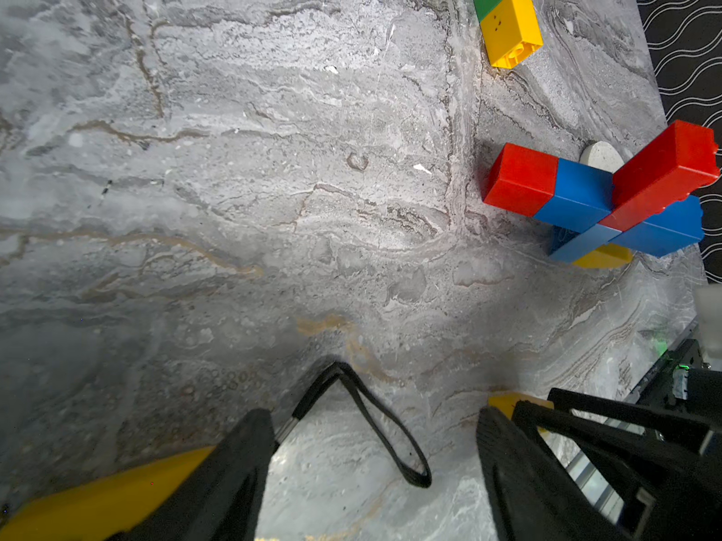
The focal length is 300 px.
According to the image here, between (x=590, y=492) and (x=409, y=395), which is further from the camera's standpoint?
(x=590, y=492)

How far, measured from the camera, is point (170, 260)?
13.2 centimetres

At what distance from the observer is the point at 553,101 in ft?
1.00

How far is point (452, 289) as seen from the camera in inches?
8.15

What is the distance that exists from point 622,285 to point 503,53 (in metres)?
0.28

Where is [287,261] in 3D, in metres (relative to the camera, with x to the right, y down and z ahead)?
(-0.037, -0.005, 0.155)

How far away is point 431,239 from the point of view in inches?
7.96

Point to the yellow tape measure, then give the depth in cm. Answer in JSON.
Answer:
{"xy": [100, 497], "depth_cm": 10.1}

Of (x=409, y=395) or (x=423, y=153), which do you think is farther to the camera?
(x=423, y=153)

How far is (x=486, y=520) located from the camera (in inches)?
7.86

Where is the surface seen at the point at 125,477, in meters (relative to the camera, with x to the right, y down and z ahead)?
(-0.079, 0.065, 0.110)

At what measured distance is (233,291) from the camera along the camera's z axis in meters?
0.14

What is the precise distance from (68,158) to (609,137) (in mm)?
510

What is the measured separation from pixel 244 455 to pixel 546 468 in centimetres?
7.3

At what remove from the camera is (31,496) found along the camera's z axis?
0.356ft

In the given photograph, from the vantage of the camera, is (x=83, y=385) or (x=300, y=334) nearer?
(x=83, y=385)

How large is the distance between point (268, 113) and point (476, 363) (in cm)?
19.5

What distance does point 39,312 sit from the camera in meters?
0.11
